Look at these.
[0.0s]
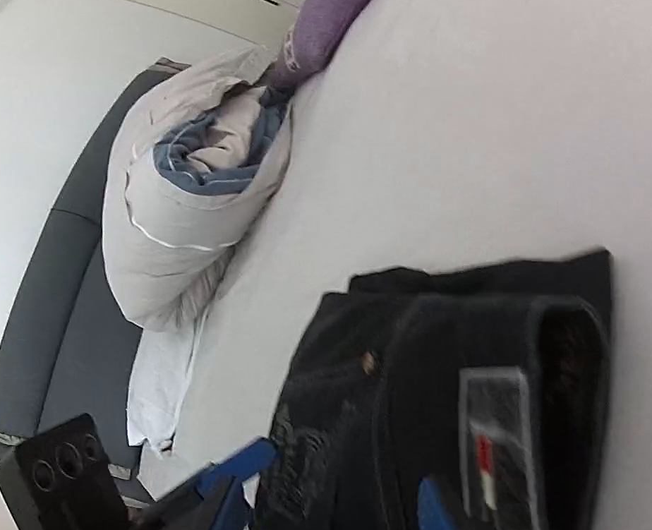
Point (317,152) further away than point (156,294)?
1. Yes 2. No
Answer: 2
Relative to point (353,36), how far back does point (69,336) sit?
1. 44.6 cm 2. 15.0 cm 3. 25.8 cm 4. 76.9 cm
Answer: 1
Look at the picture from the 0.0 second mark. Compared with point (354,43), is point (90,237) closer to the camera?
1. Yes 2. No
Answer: 2
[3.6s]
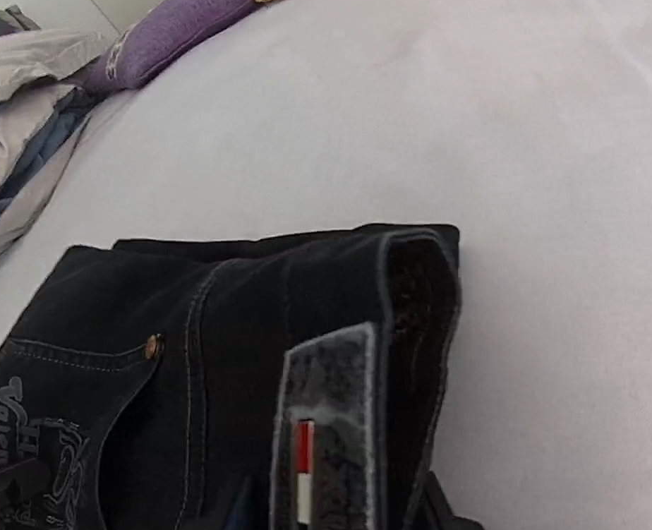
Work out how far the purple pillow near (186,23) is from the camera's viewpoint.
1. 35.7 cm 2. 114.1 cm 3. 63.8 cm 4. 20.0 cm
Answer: 3
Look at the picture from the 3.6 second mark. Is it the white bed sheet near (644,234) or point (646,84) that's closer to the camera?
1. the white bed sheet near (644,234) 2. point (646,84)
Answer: 1
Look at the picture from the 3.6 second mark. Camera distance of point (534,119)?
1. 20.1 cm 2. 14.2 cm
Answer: 1
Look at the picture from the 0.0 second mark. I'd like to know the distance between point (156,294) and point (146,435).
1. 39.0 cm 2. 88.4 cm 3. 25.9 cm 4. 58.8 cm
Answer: 1
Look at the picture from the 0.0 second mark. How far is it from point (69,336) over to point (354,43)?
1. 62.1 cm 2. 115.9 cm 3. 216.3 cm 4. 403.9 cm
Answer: 2
